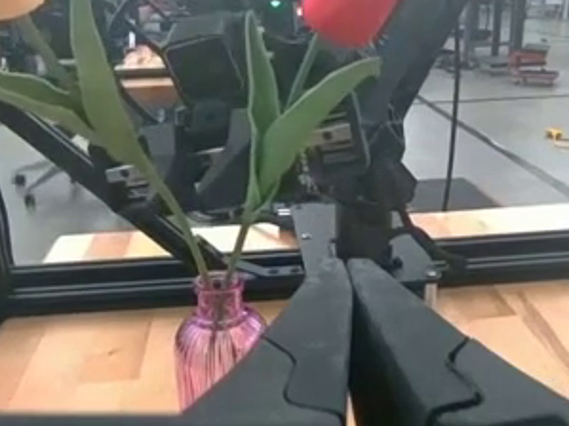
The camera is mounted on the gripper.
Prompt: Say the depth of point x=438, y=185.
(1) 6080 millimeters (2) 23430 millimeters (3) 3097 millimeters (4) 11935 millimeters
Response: (3)

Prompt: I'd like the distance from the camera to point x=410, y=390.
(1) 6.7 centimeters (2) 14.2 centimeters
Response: (1)

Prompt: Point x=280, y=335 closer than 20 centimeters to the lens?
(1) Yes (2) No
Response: (1)

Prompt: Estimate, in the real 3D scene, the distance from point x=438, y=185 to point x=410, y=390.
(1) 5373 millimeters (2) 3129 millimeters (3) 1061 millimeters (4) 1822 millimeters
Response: (2)

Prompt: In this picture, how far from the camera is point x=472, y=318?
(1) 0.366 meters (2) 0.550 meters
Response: (2)

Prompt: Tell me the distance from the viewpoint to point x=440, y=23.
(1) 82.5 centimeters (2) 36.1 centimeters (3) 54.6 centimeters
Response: (3)

